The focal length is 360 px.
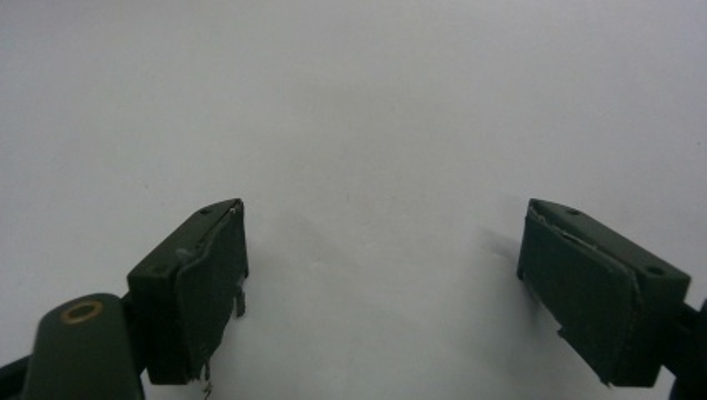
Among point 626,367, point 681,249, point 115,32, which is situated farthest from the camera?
point 115,32

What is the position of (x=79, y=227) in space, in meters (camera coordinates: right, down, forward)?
(-0.085, 0.009, 0.112)

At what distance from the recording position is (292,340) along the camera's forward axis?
99 millimetres

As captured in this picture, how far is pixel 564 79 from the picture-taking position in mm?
142

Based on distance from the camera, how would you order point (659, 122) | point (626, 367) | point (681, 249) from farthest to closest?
point (659, 122) > point (681, 249) > point (626, 367)

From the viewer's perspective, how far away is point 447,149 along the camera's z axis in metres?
0.127

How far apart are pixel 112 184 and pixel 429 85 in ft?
0.386

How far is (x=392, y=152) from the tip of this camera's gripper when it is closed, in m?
0.027

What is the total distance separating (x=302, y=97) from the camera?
13.7 centimetres

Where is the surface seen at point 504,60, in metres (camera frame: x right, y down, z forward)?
(0.062, -0.056, 0.147)

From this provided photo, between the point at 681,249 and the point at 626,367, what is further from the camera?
the point at 681,249

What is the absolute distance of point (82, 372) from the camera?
0.152ft

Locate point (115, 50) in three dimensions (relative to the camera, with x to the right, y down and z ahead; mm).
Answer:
(-98, -62, 149)

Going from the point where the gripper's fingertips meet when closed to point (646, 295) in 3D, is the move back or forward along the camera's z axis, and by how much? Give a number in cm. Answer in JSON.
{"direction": "back", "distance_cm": 5.5}

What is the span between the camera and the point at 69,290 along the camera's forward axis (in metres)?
0.104

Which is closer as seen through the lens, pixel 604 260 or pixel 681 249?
pixel 604 260

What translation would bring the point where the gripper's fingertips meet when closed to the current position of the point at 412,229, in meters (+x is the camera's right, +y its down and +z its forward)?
(0.010, 0.003, 0.001)

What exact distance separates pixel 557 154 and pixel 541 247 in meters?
0.059

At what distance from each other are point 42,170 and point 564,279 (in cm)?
15.7

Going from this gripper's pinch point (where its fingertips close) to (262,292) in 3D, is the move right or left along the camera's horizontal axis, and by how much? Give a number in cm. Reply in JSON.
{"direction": "left", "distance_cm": 3.5}

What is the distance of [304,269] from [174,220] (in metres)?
0.045

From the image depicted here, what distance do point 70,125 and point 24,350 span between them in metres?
0.079

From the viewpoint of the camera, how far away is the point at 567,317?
73 millimetres

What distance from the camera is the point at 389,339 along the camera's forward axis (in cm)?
9.9

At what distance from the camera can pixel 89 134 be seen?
5.07 inches

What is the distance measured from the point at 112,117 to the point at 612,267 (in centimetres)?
15.6

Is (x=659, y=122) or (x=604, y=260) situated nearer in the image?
(x=604, y=260)
